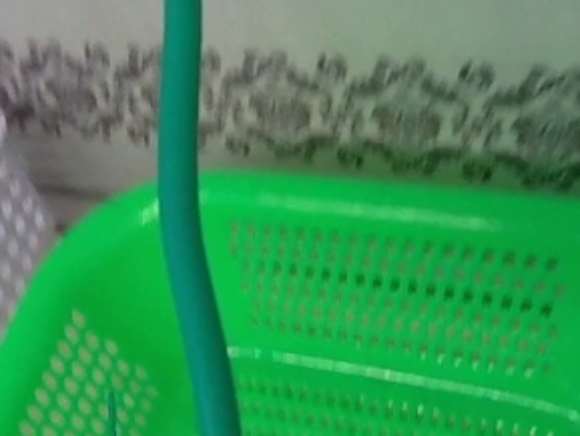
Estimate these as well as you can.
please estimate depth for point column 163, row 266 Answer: about 33.6 cm
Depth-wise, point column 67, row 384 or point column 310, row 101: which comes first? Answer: point column 67, row 384
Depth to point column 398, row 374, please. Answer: about 35.0 cm
